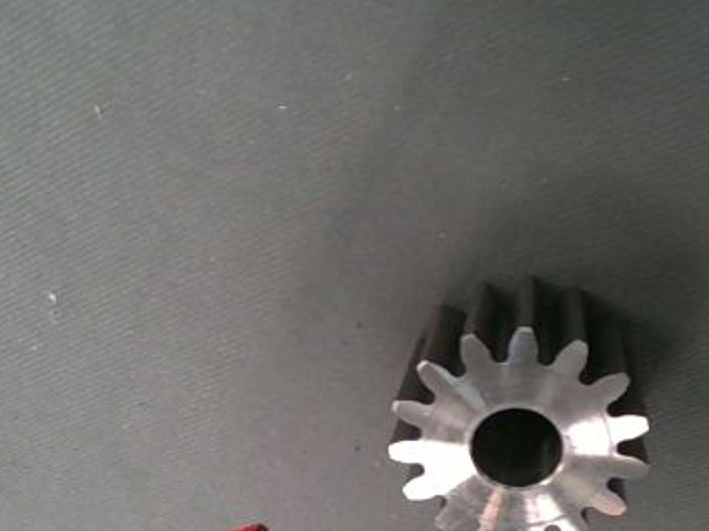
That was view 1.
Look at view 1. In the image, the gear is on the right.
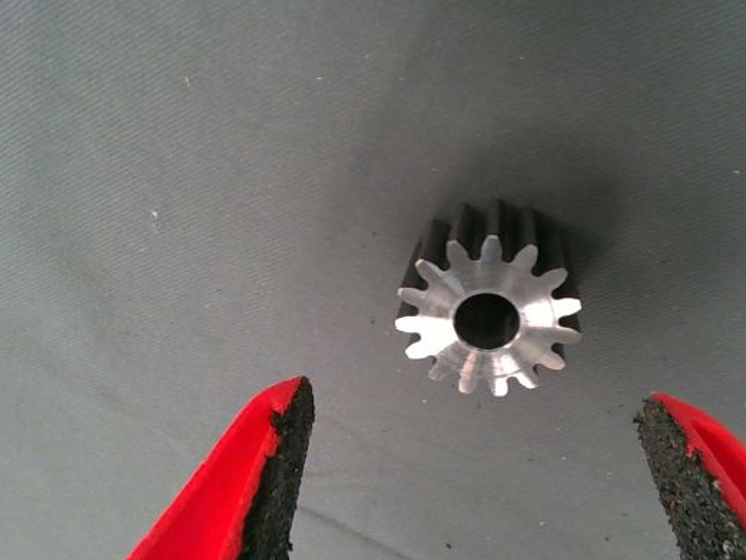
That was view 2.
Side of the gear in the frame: right.
